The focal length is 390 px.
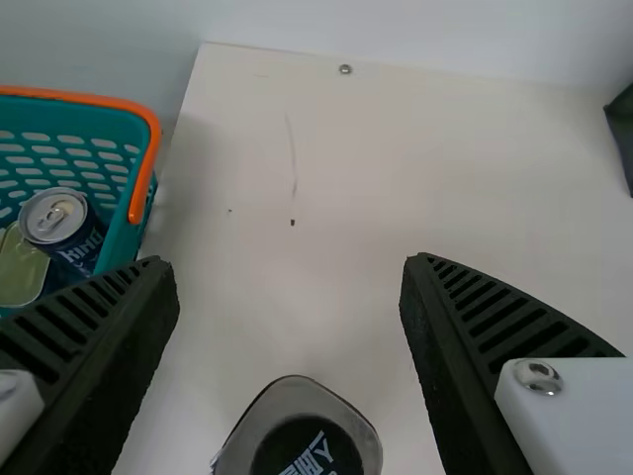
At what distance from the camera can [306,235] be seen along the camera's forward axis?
1.154 feet

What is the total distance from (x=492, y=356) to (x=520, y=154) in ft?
1.31

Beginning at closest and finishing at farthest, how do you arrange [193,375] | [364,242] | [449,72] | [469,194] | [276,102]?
1. [193,375]
2. [364,242]
3. [469,194]
4. [276,102]
5. [449,72]

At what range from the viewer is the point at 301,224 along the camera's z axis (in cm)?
35.7

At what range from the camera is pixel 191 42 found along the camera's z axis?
44.6 centimetres

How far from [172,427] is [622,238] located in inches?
17.29

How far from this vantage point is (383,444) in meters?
0.28

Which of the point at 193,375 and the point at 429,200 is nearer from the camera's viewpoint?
the point at 193,375

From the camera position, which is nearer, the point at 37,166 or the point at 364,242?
the point at 364,242

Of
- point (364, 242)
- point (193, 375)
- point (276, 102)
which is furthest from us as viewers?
point (276, 102)

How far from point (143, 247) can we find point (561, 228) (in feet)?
1.29

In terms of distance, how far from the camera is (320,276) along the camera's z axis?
335mm

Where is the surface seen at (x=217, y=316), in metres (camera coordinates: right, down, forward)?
(-0.081, 0.069, 0.313)

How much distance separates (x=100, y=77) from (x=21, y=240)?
0.23 m

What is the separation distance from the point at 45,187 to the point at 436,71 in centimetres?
48.3

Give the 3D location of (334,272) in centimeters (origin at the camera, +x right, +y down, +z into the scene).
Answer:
(1.6, 3.6, 33.8)

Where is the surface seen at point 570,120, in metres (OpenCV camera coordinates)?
(0.295, -0.129, 0.443)

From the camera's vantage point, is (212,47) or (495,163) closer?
(495,163)

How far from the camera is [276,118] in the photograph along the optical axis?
1.345ft

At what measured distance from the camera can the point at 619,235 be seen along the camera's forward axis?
37.8 centimetres

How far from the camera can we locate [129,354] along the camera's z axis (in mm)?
86

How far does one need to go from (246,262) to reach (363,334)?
0.381 ft

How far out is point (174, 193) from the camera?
1.183ft
